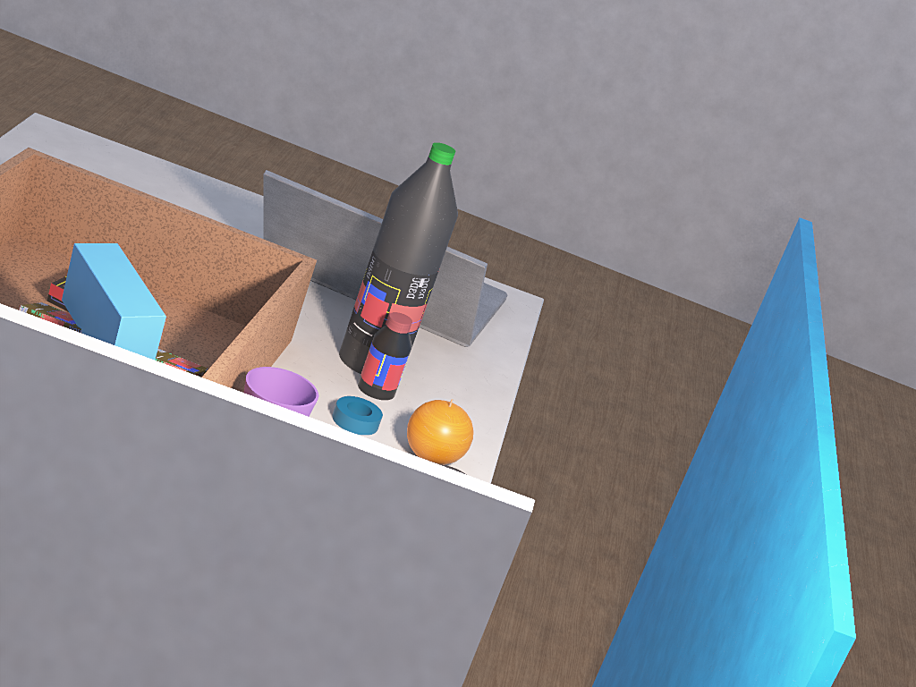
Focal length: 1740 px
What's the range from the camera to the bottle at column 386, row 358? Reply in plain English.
By my estimate, the bottle at column 386, row 358 is 2.17 meters from the camera.
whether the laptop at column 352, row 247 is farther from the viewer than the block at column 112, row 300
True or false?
True.
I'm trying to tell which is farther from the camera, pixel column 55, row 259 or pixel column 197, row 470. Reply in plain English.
Out of pixel column 55, row 259 and pixel column 197, row 470, the one further from the camera is pixel column 55, row 259.
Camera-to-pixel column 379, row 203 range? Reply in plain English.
From where the picture was taken, pixel column 379, row 203 is about 5.14 meters away.
